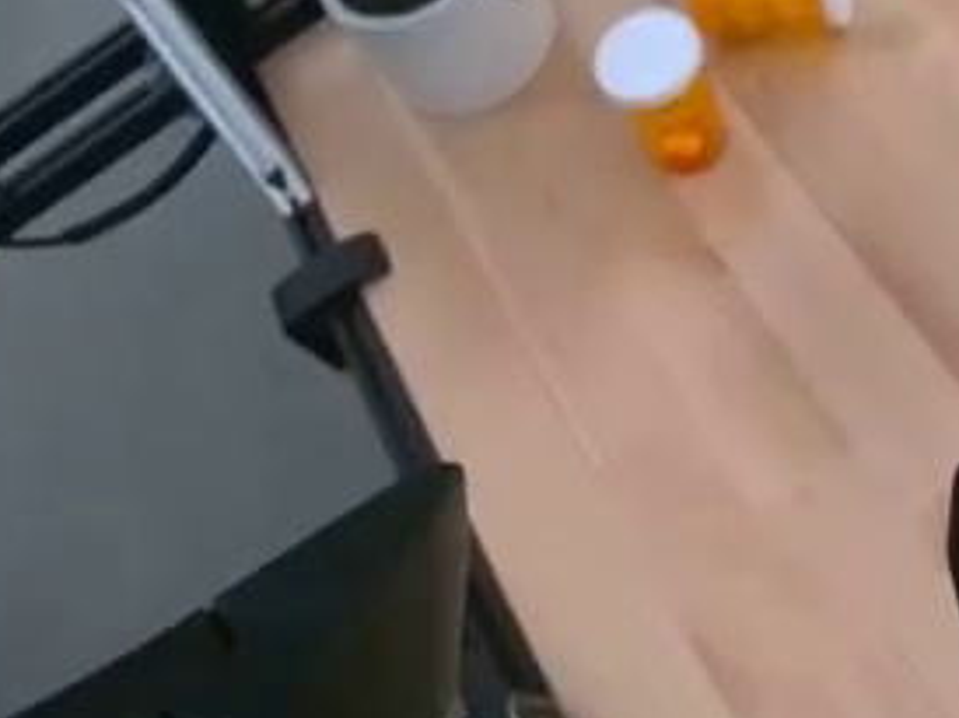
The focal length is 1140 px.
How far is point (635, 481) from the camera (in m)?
0.462
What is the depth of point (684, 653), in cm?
42.7
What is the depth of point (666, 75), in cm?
45.9
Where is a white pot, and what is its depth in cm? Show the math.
Pixel: (456, 54)
Edges: (333, 22), (546, 43)
Size in the image = sqrt((546 - 333)**2 + (43 - 22)**2) = 214 px
Actual size ~ 10.2 cm
Depth = focal length * actual size / size in the image = 1140 * 10.2 / 214 = 54.3 cm
